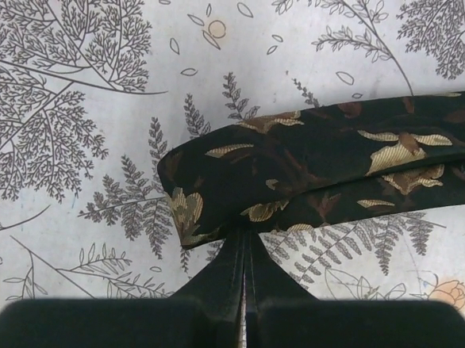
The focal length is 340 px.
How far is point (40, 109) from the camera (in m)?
0.144
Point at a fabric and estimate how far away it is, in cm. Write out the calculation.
Pixel: (328, 166)
Opposite edges: (368, 100), (382, 214)
Size in pixels = sqrt((382 - 368)**2 + (214 - 100)**2) = 115 px
True size ~ 4.8 cm
Distance from the camera = focal length * true size / size in pixels = 340 * 4.8 / 115 = 14.2 cm
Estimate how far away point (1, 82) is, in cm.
14.2
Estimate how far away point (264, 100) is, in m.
0.147
